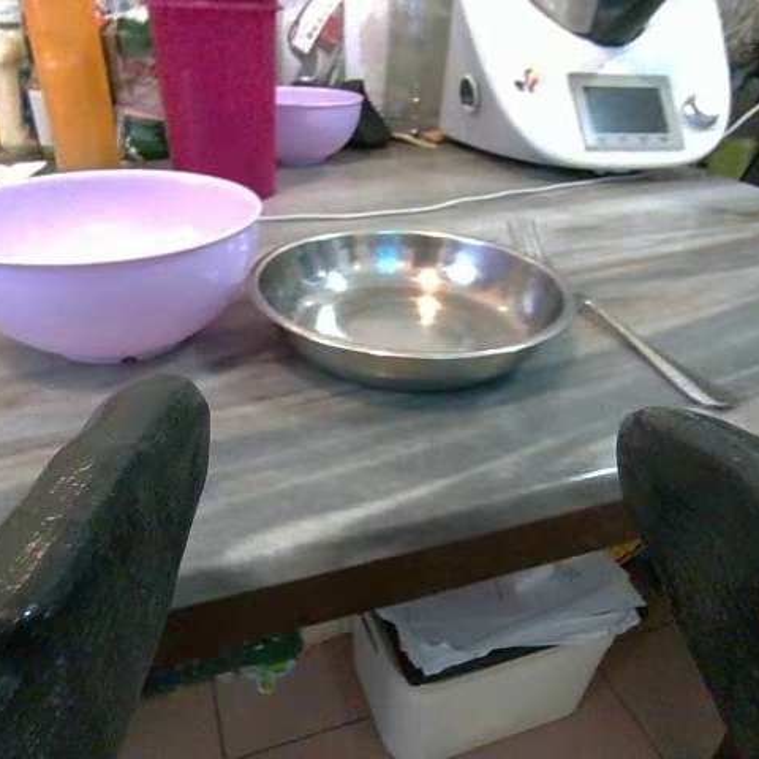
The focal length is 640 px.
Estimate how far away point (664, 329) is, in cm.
35.1
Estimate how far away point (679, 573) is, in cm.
8.5
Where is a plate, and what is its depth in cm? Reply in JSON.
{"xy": [411, 305], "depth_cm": 34.9}
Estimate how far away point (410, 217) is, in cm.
51.2
